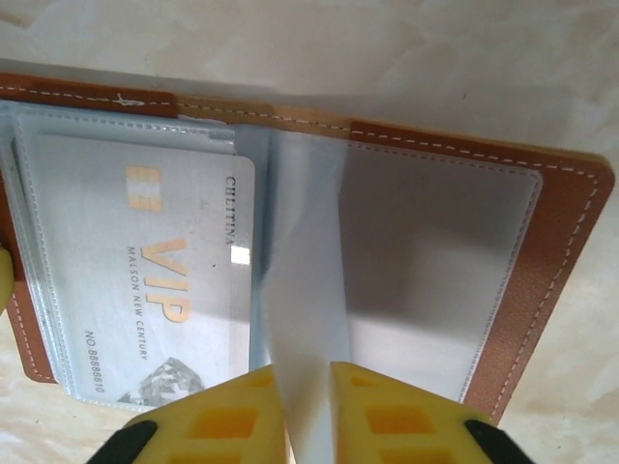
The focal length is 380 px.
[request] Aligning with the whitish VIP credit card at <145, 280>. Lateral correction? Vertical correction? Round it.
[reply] 2 inches to the left / 0 inches up
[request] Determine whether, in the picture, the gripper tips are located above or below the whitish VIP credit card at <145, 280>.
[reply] below
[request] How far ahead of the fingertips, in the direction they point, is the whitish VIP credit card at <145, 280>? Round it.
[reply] 1 inch
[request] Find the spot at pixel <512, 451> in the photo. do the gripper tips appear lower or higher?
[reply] higher
